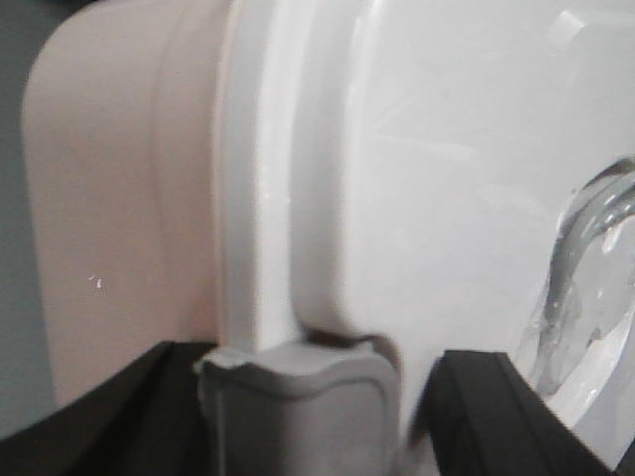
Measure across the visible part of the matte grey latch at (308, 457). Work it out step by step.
Actual size ≈ 3.2 cm
Edge pixels: (211, 457), (394, 457)
Apparent size = 394 - 211 = 183 px
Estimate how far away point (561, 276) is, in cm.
16.1
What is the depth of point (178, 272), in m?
0.101
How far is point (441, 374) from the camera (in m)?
0.108
